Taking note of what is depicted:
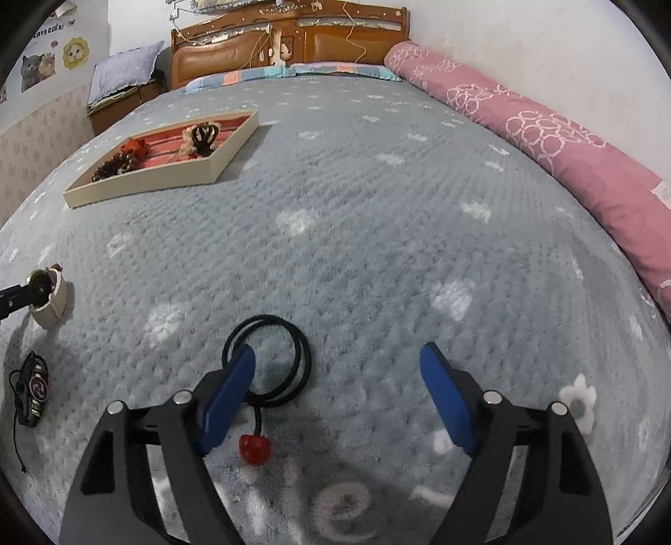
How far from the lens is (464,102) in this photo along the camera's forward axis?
621 mm

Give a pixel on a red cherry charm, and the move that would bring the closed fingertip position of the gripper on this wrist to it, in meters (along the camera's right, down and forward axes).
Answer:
(254, 449), offset (-0.037, 0.039, -0.039)

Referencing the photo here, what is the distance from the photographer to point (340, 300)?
0.161m

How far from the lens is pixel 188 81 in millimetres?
1244

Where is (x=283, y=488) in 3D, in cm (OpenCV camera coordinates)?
(-2.5, 9.9, 8.8)

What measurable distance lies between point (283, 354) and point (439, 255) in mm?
135

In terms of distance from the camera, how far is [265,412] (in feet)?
0.366

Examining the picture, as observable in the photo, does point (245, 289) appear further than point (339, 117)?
No

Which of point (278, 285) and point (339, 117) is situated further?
point (339, 117)

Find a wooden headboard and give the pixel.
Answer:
[294,42]

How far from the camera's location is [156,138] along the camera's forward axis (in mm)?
402

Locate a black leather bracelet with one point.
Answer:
(32, 390)

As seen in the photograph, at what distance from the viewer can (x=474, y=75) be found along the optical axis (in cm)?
69.7

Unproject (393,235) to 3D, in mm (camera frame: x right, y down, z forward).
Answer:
(46, -32, 205)

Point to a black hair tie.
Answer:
(299,358)

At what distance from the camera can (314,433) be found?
10.7cm

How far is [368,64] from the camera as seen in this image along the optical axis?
1335 mm

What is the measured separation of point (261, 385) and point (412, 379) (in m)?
0.078

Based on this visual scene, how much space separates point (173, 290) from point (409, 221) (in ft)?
0.660

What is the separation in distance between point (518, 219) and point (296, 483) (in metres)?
0.309

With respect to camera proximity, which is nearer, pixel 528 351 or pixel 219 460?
pixel 219 460

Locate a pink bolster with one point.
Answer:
[545, 138]
